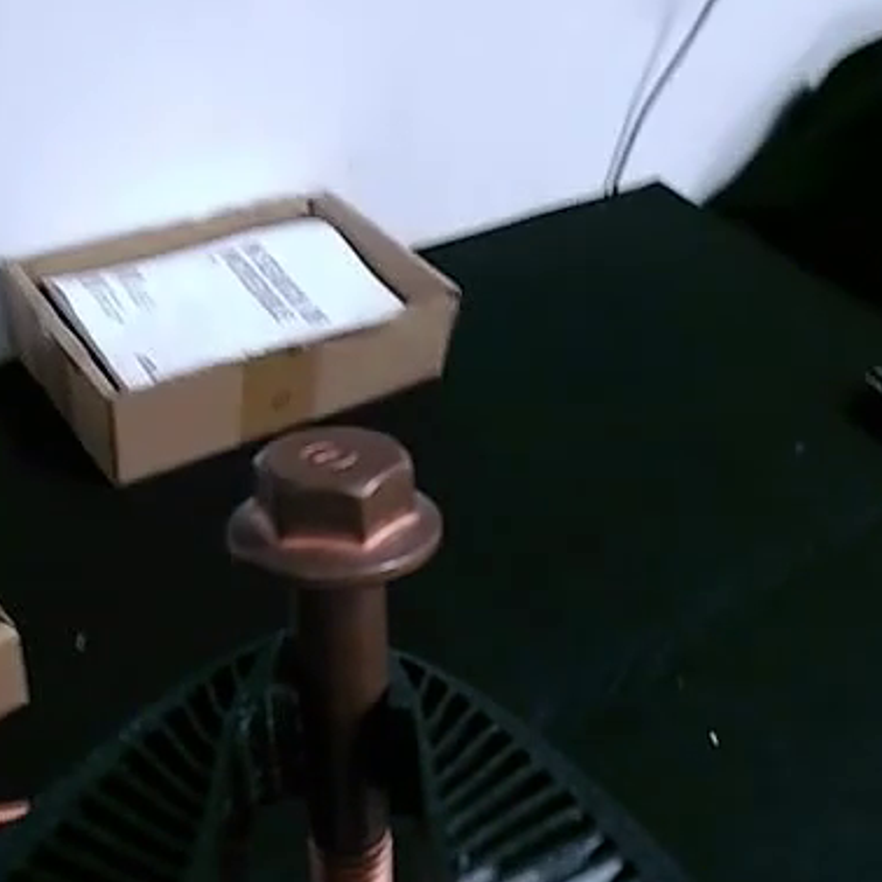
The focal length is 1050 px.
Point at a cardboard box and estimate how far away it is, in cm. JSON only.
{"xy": [145, 432], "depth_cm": 42.2}
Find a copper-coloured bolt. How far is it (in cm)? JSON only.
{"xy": [337, 521], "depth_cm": 10.9}
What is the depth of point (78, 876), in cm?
9.0
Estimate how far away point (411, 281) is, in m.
0.506
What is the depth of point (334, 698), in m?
0.119
